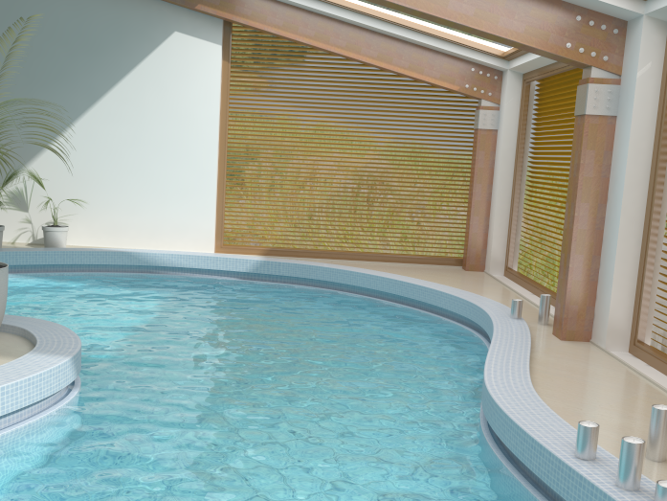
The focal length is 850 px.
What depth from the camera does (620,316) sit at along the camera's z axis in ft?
26.6

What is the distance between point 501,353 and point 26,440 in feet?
13.1

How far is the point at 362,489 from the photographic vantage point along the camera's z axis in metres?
5.01

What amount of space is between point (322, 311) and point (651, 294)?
13.2 feet

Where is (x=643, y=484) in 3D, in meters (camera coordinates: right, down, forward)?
(1.62, 1.23, 4.51)

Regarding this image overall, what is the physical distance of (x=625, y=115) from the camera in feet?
26.5

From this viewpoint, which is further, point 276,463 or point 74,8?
point 74,8

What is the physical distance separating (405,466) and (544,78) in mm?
8423

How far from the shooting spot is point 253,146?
2344 cm

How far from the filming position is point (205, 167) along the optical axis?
13454mm

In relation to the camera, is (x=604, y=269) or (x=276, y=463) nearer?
(x=276, y=463)

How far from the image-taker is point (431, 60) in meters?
13.1

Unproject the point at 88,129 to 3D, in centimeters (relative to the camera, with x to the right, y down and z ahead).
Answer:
(-388, -191, 1332)

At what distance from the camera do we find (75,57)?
1319 cm

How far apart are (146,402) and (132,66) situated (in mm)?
8115

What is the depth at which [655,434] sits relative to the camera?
16.8 feet

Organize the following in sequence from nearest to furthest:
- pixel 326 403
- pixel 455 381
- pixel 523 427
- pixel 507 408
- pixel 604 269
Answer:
1. pixel 523 427
2. pixel 507 408
3. pixel 326 403
4. pixel 455 381
5. pixel 604 269

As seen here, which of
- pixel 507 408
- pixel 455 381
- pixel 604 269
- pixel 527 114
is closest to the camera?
pixel 507 408

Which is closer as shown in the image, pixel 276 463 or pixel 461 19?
pixel 276 463

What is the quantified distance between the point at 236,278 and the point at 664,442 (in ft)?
28.0

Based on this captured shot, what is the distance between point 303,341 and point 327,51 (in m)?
5.81

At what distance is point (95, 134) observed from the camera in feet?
43.8

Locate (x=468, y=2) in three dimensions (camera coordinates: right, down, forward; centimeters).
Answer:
(125, -230, 812)
